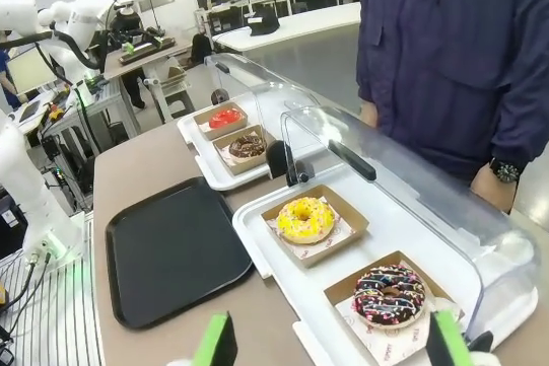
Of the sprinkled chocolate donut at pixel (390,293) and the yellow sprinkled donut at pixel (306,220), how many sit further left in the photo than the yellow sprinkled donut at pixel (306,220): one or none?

None.

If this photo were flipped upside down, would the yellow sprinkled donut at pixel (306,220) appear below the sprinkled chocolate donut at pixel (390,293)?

Yes.

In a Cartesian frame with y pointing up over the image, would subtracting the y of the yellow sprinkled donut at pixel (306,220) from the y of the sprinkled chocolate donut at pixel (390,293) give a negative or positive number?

Negative.

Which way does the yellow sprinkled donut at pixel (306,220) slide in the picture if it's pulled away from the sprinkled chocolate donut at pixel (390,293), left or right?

Left.

